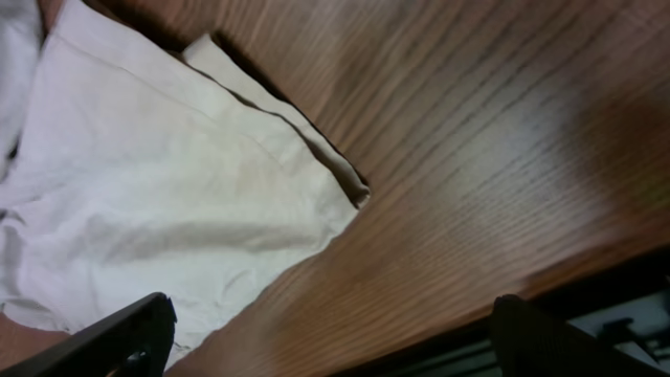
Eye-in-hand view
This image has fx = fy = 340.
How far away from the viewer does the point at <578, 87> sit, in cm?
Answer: Estimated at 16.1 cm.
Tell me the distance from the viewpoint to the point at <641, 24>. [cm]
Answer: I'd say 14.2 cm.
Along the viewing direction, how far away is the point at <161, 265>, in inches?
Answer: Roughly 12.7 in.
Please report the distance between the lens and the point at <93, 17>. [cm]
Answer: Looks like 17.2 cm.
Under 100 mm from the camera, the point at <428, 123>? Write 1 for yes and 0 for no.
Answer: 0
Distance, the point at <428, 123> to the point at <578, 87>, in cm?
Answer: 7.1 cm or so.
